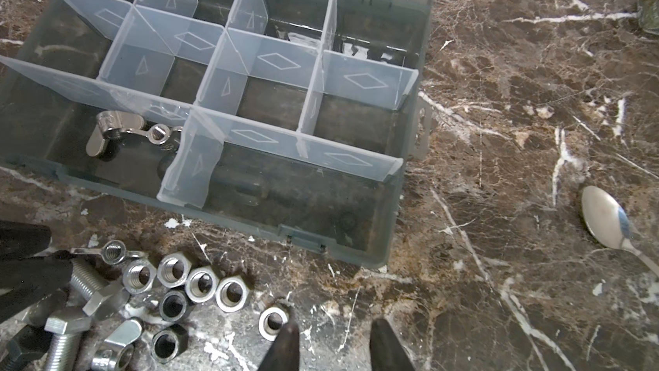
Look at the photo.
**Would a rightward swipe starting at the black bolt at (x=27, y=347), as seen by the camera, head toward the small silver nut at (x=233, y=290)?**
Yes

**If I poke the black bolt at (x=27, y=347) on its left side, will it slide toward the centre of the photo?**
Yes

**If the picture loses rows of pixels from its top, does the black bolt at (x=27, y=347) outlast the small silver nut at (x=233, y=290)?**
Yes

